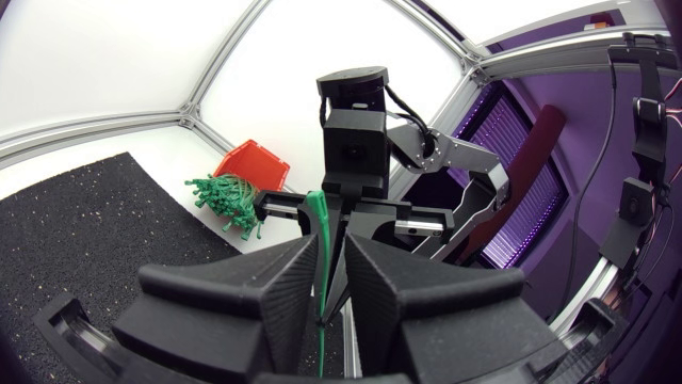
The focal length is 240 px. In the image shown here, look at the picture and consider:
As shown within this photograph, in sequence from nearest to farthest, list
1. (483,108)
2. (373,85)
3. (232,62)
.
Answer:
(373,85) → (232,62) → (483,108)

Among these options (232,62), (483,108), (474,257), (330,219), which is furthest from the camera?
(483,108)

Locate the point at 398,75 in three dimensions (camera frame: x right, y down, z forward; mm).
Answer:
(216, -318, 712)

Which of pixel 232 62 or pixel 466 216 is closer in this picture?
pixel 466 216

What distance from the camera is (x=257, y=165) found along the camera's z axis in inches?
25.66

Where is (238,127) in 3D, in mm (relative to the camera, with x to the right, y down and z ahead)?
(-313, -157, 765)

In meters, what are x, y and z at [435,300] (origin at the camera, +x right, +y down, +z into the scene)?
(0.020, 0.024, 0.038)

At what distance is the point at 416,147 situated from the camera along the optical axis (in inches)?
9.79

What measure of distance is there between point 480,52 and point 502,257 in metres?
3.457

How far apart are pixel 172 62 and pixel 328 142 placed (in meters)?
0.631

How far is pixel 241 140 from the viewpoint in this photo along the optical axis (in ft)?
2.545

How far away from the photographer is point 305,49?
0.698m

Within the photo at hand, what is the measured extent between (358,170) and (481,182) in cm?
31.7

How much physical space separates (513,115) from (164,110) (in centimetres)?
318.1

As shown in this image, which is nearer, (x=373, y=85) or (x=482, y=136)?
(x=373, y=85)

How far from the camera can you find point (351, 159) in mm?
177

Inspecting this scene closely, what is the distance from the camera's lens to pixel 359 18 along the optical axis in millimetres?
667

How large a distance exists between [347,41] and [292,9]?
0.722 ft

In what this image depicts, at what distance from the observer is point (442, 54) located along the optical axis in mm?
686

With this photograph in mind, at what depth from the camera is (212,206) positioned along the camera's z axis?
38.3cm

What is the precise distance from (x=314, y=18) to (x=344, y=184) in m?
0.711

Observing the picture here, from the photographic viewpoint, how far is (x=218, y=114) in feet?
2.477

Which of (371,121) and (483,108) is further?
(483,108)
